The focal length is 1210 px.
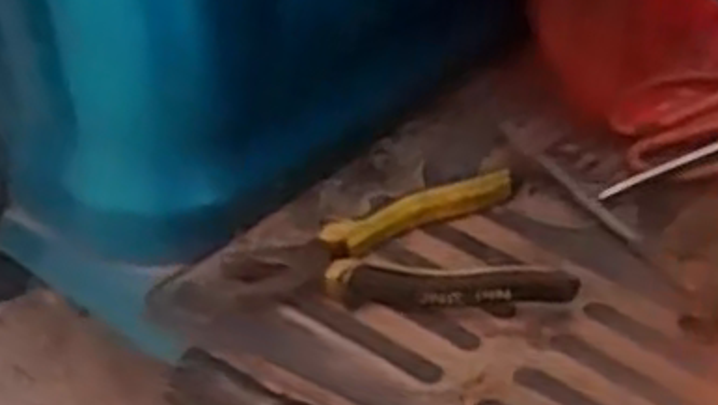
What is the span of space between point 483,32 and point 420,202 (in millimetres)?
144

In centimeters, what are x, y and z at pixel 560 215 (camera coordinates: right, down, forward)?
(11.9, 0.8, 71.2)

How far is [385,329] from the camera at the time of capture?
2.094 ft

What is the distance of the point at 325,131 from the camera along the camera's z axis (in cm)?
70.7

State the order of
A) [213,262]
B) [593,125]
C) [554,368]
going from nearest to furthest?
[554,368] < [213,262] < [593,125]

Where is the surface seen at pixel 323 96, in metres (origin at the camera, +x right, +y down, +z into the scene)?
(-0.020, -0.061, 0.702)

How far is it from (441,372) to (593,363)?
81 mm

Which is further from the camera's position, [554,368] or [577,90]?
[577,90]

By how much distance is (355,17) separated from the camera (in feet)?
2.32

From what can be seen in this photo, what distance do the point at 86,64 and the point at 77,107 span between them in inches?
1.16

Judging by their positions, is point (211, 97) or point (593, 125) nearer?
point (211, 97)

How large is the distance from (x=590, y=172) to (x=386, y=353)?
211 millimetres

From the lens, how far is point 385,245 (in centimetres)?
70.8

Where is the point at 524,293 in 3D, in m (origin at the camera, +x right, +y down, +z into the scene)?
(0.088, 0.049, 0.639)

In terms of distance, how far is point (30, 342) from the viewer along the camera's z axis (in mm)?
1057

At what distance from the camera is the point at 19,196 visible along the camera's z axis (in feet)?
2.42

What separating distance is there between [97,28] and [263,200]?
0.14 metres

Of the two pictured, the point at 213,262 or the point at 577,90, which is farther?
the point at 577,90

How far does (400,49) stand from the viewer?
75.0cm

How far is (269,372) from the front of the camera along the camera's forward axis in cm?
63.0

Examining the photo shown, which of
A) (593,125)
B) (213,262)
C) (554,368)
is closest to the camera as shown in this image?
(554,368)

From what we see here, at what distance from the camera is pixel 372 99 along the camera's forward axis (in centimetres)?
74.1

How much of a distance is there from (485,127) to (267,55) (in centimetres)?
17.9
